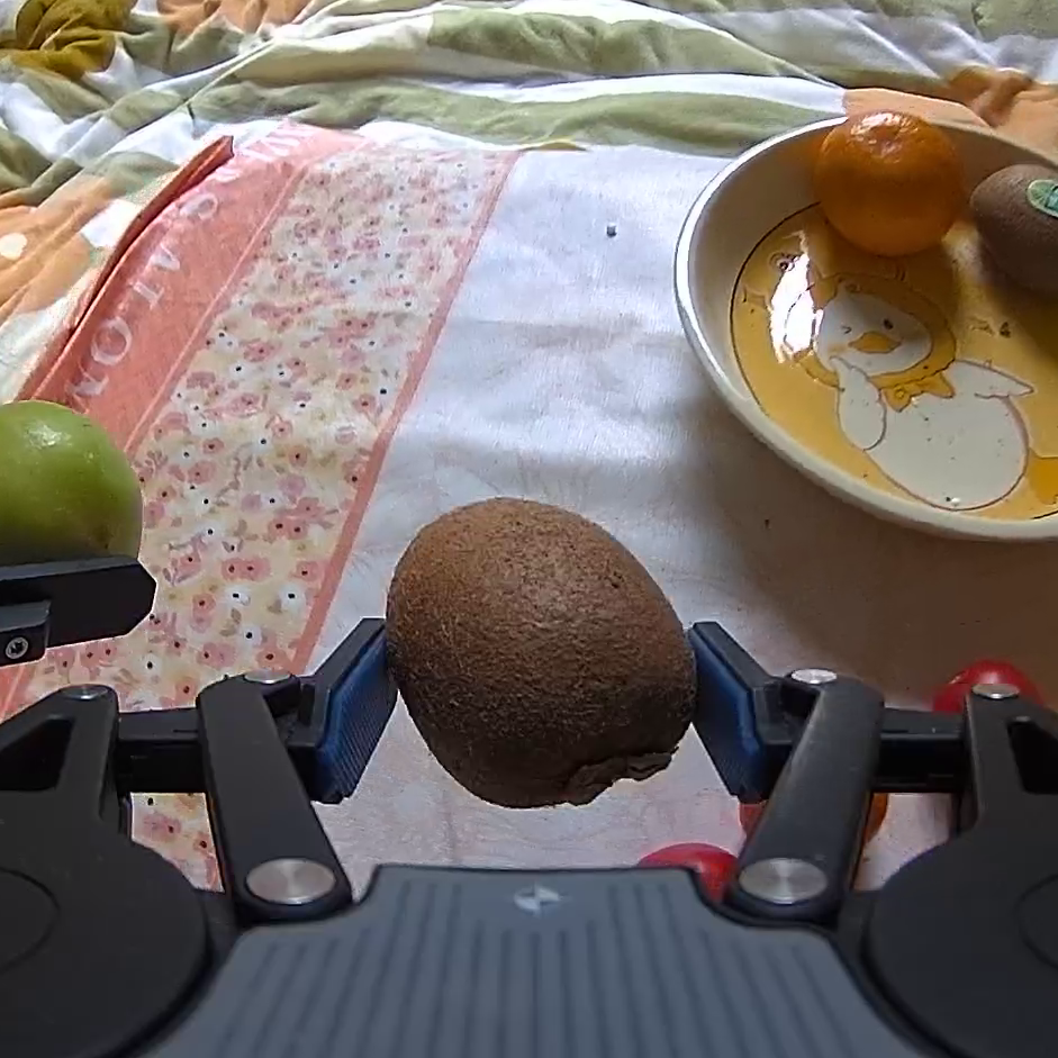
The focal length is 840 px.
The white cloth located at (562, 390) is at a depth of 30 cm.
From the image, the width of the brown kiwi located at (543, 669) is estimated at 4 cm.
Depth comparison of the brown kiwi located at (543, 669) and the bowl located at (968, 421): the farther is the bowl.
